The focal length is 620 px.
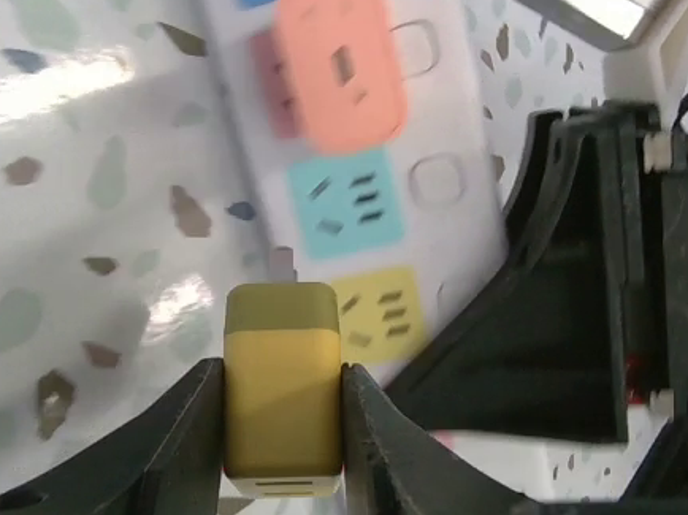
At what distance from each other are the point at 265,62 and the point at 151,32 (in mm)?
40

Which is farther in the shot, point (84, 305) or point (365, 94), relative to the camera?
point (84, 305)

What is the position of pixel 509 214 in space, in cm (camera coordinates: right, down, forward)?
(5.8, -1.5, 22.0)

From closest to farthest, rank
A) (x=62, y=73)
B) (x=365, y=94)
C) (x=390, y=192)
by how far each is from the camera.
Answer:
1. (x=365, y=94)
2. (x=62, y=73)
3. (x=390, y=192)

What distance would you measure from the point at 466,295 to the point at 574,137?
0.208 ft

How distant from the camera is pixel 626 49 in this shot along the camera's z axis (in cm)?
18.9

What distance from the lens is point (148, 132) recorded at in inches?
7.84

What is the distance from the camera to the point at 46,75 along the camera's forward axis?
0.580 ft

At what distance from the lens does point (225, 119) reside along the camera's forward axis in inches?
8.64

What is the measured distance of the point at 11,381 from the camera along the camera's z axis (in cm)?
17.1

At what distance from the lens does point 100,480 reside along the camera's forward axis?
0.077 metres

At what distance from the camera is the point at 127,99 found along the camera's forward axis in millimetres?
194

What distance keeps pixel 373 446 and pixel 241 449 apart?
4.5 cm

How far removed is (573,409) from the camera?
0.201 metres

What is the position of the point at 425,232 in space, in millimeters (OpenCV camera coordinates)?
(27, -8, 208)

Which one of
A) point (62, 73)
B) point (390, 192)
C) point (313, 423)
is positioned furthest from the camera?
point (390, 192)

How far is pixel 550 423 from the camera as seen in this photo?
20.4 centimetres

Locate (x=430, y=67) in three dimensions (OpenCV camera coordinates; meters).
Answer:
(0.026, -0.059, 0.193)

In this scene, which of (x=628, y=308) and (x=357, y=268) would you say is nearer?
(x=628, y=308)

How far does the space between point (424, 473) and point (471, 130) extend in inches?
5.47

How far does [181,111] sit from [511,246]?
121 millimetres

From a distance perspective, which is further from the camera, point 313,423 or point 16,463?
point 16,463

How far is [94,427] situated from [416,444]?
0.132 m
